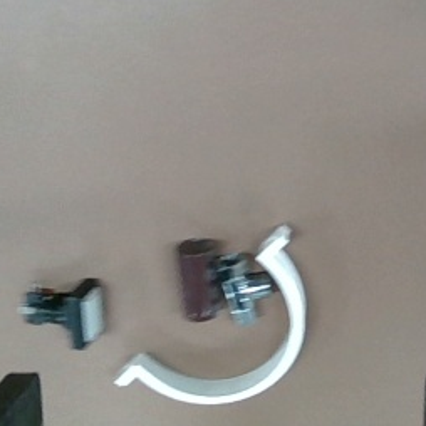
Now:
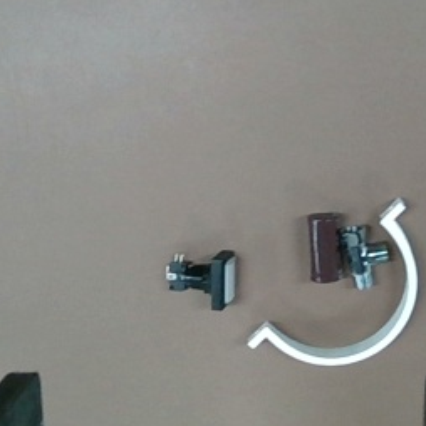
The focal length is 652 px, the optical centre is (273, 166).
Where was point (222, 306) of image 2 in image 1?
[83, 345]
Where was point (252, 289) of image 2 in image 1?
[122, 318]
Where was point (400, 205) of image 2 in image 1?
[283, 236]
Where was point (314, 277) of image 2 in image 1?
[187, 313]
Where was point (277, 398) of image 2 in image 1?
out of view
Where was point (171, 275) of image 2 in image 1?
[27, 309]
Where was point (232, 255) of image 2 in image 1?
[96, 285]
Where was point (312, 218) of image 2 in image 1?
[183, 251]
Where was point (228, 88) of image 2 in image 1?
[77, 95]
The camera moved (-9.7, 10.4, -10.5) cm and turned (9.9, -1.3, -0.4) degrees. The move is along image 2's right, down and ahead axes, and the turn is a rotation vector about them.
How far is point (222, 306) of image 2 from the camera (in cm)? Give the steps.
Match in image 1: (83, 345)
Lens distortion: small
Corrected for the turn = (83, 345) rotated by (-9.9, 1.3, 0.4) degrees = (85, 470)
Disparity in y = 470 - 306 = 164 px
Pixels from centre = 470 - 166 = 304 px
Depth = (focal length · move down - pixels from centre · move ahead) / disparity = (652 · 10.4 - 304 · (-10.5)) / 164 = (6780.8 - (-3192)) / 164 = 9972.8 / 164 = 60.8 cm
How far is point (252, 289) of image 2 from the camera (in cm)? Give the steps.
Match in image 1: (122, 318)
Lens distortion: small
Corrected for the turn = (122, 318) rotated by (-9.9, 1.3, 0.4) degrees = (128, 441)
Disparity in y = 441 - 289 = 152 px
Pixels from centre = 441 - 166 = 275 px
Depth = (focal length · move down - pixels from centre · move ahead) / disparity = (652 · 10.4 - 275 · (-10.5)) / 152 = (6780.8 - (-2887.5)) / 152 = 9668.3 / 152 = 63.6 cm
